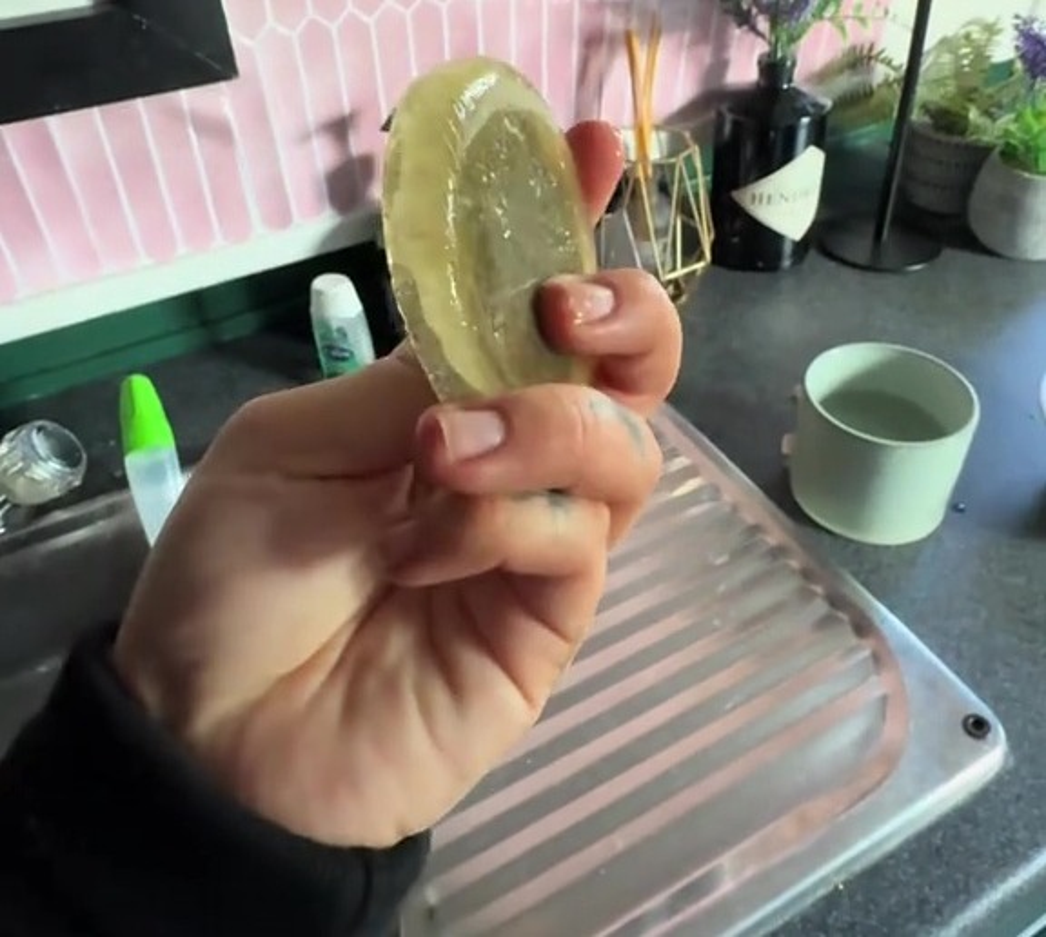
In this image, the depth of the potted plant seen at (1017, 160) is roughly 1.150 meters.
The depth of the green leafy plant seen at (965, 84) is 1.206 meters.
The distance between the camera and the ceramic mug seen at (879, 442) comes out to 0.925 meters.
From the camera's viewpoint, the closer of the point at (883, 562) and the plant pot seen at (941, 169) is the point at (883, 562).
Between the point at (0, 801) and the mug handle seen at (790, 434), the one that lies farther from the camera is the mug handle seen at (790, 434).
